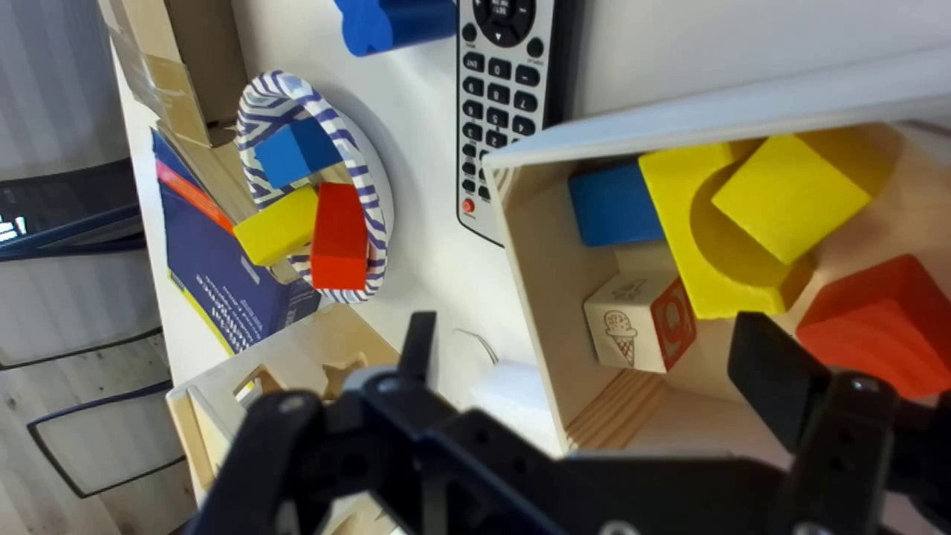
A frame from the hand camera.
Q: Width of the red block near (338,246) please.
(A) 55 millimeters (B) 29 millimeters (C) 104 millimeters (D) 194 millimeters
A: (B)
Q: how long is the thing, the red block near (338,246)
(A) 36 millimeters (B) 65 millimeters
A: (B)
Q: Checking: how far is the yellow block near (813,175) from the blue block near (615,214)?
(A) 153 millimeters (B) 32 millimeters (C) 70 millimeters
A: (C)
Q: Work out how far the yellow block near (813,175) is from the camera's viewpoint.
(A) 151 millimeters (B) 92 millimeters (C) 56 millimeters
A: (A)
